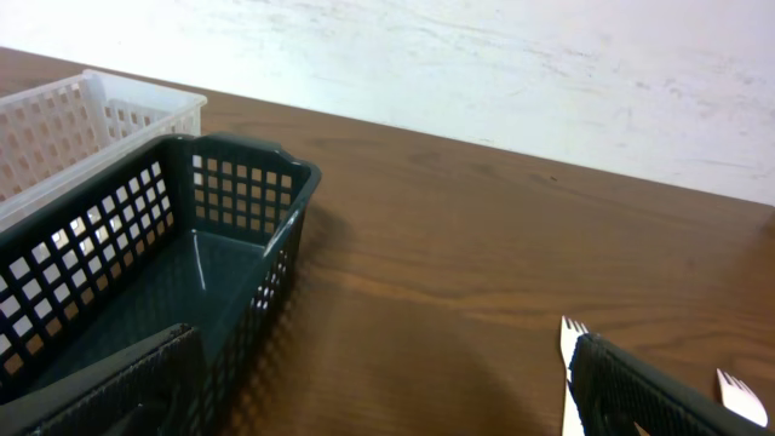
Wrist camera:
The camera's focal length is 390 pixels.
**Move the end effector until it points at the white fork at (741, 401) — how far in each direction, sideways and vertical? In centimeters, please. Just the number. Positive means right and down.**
+26, +17

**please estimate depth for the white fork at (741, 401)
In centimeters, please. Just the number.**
29

